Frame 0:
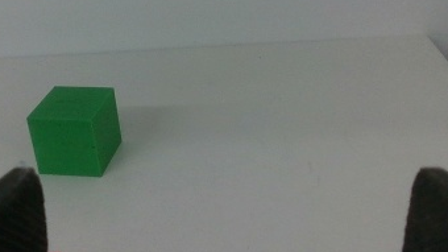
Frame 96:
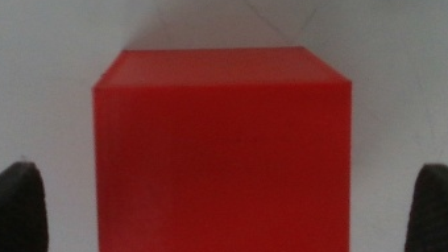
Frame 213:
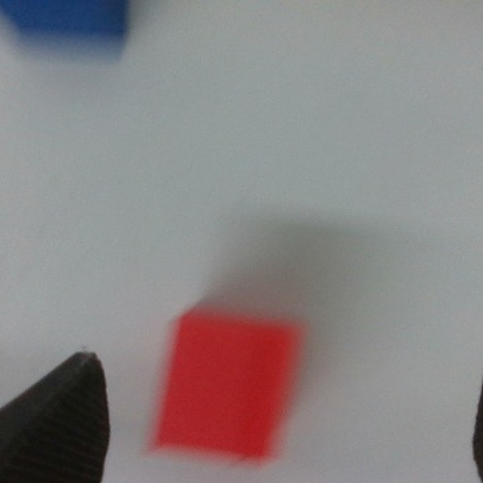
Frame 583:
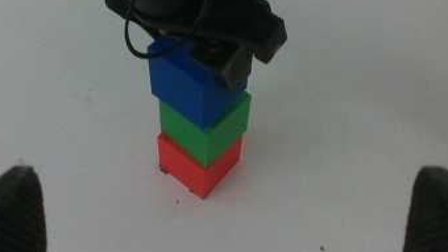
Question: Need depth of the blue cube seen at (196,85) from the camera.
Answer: Around 378 millimeters

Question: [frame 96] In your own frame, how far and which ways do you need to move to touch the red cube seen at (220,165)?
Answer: Left: 1 millimeter / up: 9 millimeters / forward: 3 millimeters

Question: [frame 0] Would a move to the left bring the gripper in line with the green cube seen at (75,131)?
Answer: Yes

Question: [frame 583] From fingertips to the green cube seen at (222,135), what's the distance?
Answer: Around 325 millimeters

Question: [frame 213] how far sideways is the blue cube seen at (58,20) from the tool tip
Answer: Left: 94 millimeters

